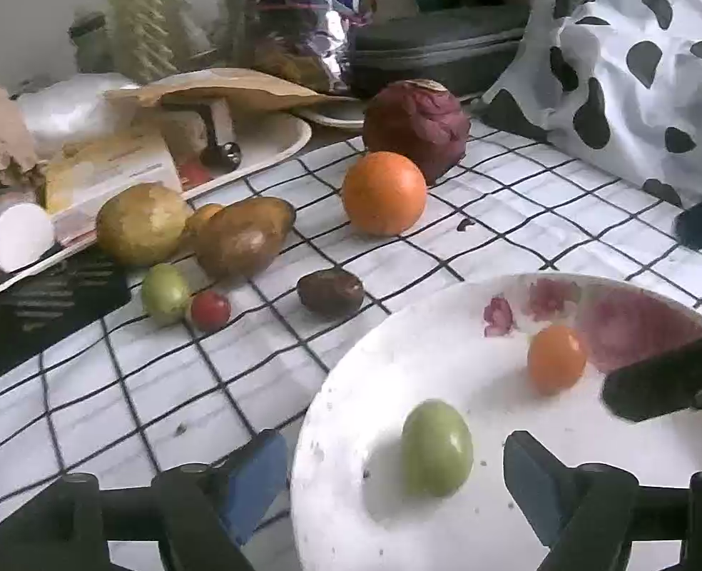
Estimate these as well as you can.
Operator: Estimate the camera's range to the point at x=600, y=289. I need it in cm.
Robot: Approx. 22.9 cm.
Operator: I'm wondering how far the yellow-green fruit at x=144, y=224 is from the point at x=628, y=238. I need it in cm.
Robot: Approx. 30.6 cm.
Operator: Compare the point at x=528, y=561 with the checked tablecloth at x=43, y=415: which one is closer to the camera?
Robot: The point at x=528, y=561.
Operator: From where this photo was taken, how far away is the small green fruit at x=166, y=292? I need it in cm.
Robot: Approx. 28.3 cm.
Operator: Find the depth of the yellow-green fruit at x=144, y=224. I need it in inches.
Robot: Approx. 12.4 in.
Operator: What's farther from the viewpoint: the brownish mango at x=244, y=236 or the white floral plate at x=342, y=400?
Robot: The brownish mango.
